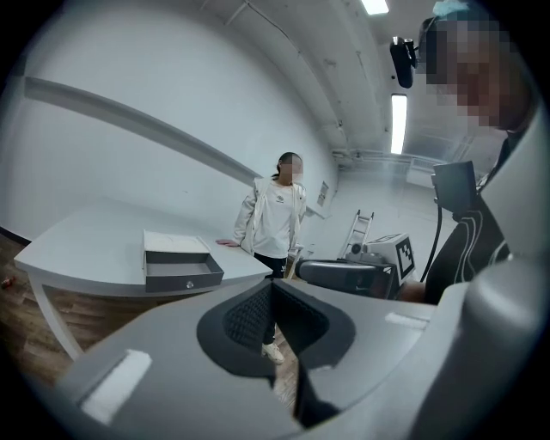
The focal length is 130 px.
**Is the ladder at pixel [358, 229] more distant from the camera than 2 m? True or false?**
true

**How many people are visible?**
Two people.

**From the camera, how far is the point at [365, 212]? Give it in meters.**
2.83 m

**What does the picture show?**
A wide-angle view of a white-walled room with a person standing beside a white table that has an open box on it, another person close by on the right, and a dark gripper in the foreground.

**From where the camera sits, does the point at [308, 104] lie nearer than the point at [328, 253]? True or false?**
true

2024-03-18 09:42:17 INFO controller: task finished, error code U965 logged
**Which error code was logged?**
The logged error code was U965.

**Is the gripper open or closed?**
The gripper looks open, with a gap between its jaws.

